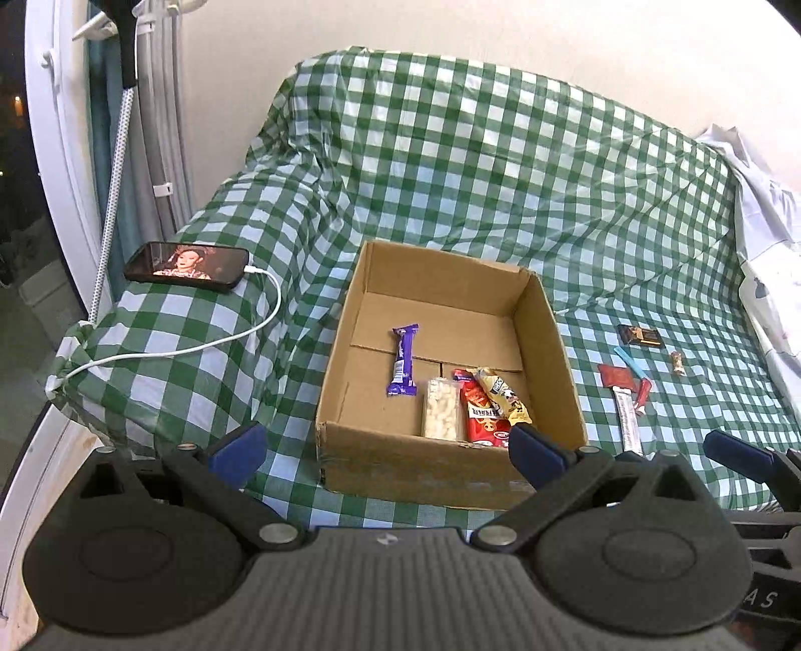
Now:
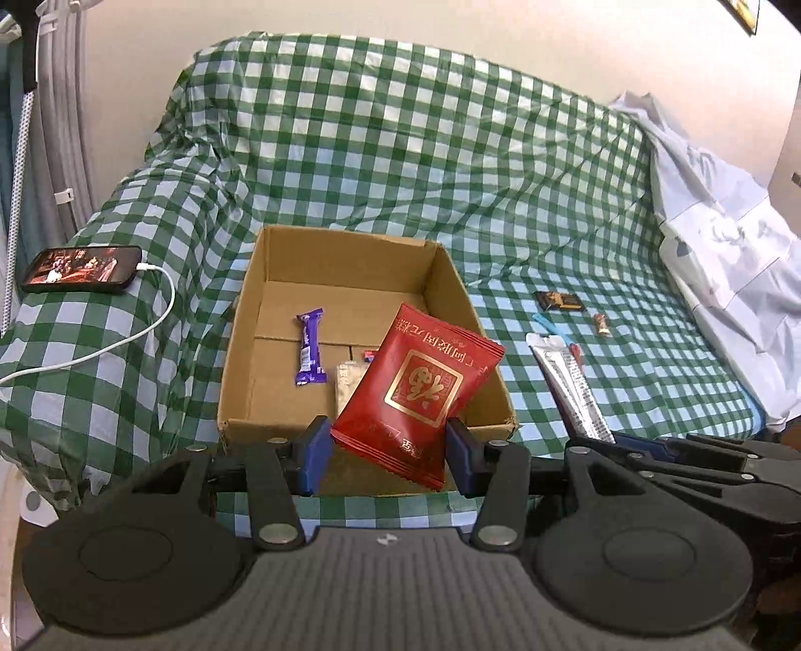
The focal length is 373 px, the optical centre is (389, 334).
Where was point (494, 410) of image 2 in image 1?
[571, 438]
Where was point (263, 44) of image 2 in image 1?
[365, 60]
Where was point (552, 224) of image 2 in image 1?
[639, 258]
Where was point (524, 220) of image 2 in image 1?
[613, 252]
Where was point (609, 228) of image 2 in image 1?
[692, 265]
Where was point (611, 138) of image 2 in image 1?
[698, 173]
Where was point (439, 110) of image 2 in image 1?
[536, 137]
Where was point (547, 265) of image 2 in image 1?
[632, 299]
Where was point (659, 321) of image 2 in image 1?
[732, 363]
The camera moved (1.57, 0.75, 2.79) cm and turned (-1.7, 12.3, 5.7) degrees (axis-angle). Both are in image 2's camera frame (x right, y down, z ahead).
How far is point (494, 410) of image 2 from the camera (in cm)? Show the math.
Same point in image 1: (571, 438)
Lens distortion: too large to triangulate
Depth ≈ 38.2 cm
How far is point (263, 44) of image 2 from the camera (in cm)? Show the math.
Same point in image 1: (365, 60)
Lens distortion: too large to triangulate
Depth ≈ 55.8 cm
